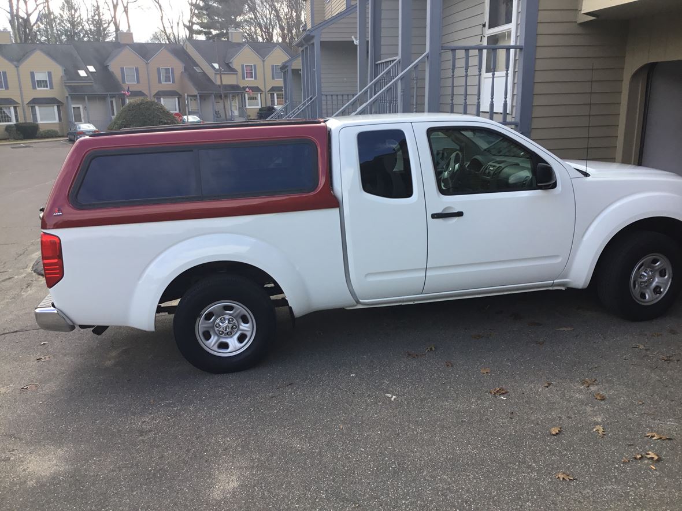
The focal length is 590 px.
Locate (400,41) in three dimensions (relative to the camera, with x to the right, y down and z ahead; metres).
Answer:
(1.00, -3.60, 9.84)

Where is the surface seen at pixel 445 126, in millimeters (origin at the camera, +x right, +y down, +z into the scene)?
(860, -1067, 4820)

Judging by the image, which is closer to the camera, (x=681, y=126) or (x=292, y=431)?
(x=292, y=431)

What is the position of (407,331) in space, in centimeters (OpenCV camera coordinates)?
(61, 70, 539)

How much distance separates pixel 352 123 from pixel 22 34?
67066 mm

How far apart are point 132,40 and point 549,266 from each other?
206ft

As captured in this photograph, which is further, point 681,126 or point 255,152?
point 681,126

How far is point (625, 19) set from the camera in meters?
8.41

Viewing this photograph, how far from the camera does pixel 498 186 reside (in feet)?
15.9

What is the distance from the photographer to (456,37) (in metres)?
12.5

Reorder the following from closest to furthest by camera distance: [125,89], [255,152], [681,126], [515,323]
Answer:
[255,152] < [515,323] < [681,126] < [125,89]

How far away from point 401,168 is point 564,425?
223 cm

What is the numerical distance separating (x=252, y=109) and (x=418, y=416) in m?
59.8

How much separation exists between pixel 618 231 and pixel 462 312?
1.60 metres

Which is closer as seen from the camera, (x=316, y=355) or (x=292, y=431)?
(x=292, y=431)

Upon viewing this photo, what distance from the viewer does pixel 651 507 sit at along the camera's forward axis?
9.77 feet

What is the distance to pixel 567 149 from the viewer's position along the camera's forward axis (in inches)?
351

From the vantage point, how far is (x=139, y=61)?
5641 centimetres

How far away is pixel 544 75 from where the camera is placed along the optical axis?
8547 millimetres

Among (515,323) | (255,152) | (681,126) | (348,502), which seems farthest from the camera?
(681,126)

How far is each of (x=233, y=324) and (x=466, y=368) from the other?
187 cm

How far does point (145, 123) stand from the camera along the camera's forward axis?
72.5 feet

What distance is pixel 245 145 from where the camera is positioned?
177 inches
